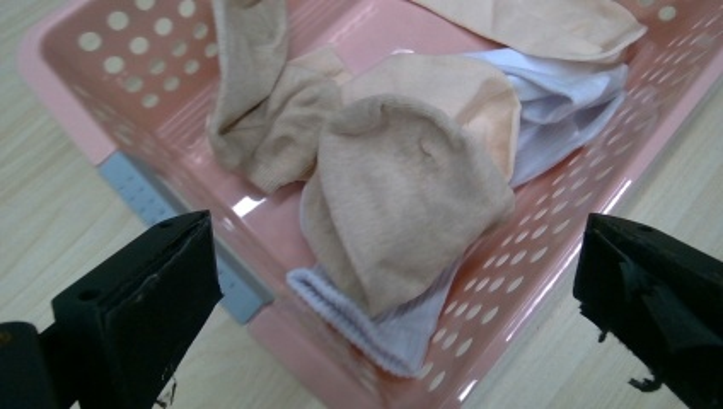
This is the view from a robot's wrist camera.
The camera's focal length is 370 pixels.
Of the basket wall at (546,256) and the white sock at (367,328), the shallower in depth is the basket wall.
In terms of distance to the camera, between the surface at (289,138) and the beige sock at (401,200) the larger belongs to the surface at (289,138).
Looking through the camera, the surface at (563,140) is about 20.4 cm away.
Of the pair the surface at (145,212) and the surface at (217,350), the one farther out is the surface at (217,350).
